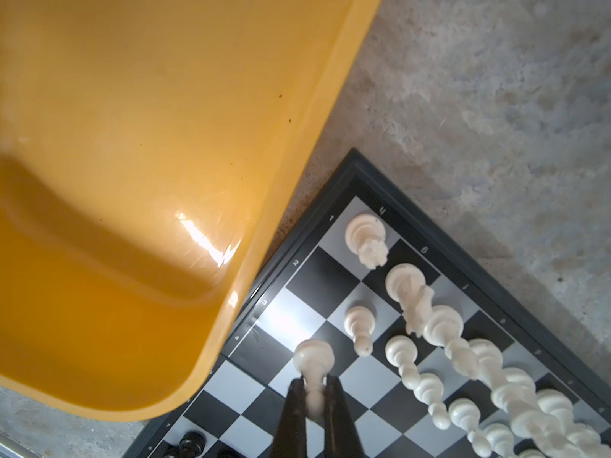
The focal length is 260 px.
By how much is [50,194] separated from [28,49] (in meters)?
0.065

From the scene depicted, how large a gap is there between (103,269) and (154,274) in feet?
0.100

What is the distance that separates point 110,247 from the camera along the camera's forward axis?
15.6cm

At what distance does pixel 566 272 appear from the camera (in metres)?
0.134

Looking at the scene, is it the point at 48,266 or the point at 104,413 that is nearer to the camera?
the point at 104,413

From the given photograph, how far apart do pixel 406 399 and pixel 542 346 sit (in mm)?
74

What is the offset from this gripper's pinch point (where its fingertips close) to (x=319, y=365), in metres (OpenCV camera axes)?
(0.002, -0.008, 0.003)

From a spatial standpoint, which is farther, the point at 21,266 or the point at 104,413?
the point at 21,266

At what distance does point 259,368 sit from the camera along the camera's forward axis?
0.144 meters

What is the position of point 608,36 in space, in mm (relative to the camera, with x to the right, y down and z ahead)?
(129, -76, 110)

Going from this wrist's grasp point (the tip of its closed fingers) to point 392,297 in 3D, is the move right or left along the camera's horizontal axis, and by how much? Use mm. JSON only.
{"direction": "right", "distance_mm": 39}

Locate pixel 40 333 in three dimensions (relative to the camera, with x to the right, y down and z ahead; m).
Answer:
(-0.121, 0.045, 0.120)

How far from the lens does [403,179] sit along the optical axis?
131 millimetres

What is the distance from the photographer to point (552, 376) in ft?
0.416

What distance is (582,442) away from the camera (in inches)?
4.99

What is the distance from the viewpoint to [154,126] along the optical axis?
0.444 feet

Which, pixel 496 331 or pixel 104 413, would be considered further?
pixel 496 331

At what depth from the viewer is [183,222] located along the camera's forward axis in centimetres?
14.7

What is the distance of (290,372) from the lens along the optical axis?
0.142 meters

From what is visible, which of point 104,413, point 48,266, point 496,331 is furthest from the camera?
point 48,266

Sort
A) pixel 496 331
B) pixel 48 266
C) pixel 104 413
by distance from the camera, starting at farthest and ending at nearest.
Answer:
pixel 48 266, pixel 496 331, pixel 104 413

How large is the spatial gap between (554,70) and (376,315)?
5.19 inches

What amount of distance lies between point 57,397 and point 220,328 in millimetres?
80

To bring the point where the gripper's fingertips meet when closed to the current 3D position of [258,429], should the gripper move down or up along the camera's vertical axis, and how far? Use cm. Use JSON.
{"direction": "down", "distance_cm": 6.2}

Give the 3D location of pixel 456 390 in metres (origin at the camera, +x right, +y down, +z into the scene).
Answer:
(0.085, 0.085, 0.134)

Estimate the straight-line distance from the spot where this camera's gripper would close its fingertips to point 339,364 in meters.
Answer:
0.052

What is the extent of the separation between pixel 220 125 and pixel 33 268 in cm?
12.4
